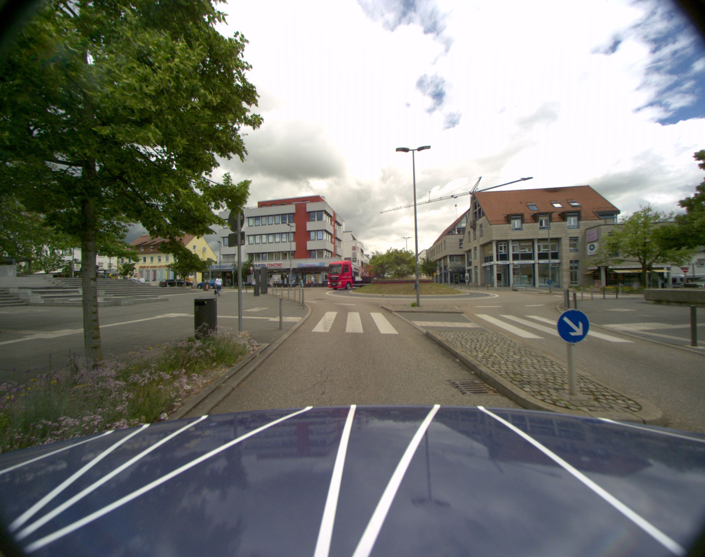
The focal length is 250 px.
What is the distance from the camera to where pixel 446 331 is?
26.2 feet

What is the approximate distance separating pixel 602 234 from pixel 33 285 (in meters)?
56.3

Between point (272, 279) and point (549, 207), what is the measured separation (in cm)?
4720

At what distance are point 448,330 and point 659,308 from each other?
1248cm

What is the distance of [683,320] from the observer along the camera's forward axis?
9031 mm

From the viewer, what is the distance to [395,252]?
28861 millimetres

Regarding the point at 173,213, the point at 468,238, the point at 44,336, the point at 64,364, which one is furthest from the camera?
the point at 468,238

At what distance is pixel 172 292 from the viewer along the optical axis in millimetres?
22440

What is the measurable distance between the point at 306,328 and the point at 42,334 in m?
7.32

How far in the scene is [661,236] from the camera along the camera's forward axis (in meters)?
18.9

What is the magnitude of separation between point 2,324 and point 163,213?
39.7 feet

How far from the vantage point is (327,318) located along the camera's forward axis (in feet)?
34.3

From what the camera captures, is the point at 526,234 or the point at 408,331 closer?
the point at 408,331

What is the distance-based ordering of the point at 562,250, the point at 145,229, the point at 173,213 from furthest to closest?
the point at 562,250 > the point at 145,229 > the point at 173,213

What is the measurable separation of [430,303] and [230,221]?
48.7 feet

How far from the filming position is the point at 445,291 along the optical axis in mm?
23380

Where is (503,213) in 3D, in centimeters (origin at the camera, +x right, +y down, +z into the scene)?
(2332, -1047, 3849)

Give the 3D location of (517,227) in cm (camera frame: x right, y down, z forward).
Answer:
(2404, -789, 3641)

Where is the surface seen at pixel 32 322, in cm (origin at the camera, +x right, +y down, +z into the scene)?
(-1123, 145, 865)

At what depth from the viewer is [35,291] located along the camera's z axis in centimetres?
1441

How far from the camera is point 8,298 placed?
12.7 metres

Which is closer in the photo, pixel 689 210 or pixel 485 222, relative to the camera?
pixel 689 210
